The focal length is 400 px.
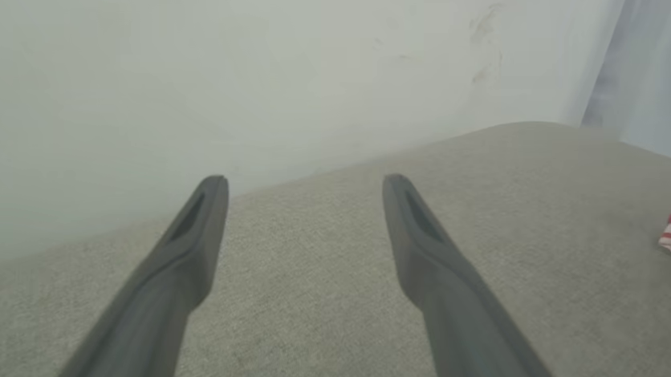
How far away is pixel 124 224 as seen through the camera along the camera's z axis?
1.458 ft

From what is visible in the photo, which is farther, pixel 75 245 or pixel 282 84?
pixel 282 84

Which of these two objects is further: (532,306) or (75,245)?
(75,245)

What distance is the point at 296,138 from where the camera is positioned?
1.763 feet

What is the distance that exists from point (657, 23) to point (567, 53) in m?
0.233

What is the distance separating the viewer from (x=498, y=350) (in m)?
0.064

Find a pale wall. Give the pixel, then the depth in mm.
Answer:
(128, 43), 369 mm

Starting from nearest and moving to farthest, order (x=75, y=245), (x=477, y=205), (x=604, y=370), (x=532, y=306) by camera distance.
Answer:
(x=604, y=370), (x=532, y=306), (x=75, y=245), (x=477, y=205)

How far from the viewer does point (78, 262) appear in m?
0.266

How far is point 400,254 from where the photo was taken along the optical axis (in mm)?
90

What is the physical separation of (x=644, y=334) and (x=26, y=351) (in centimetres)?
32.8

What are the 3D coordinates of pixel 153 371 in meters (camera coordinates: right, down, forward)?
(-0.029, 0.030, 0.064)

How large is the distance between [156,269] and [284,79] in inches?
17.42

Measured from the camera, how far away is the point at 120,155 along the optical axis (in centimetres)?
41.1

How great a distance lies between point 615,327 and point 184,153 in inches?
16.46

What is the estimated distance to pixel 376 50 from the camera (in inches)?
21.82

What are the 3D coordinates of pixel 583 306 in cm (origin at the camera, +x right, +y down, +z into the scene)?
(14.6, 6.9, 23.9)

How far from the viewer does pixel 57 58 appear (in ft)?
1.116
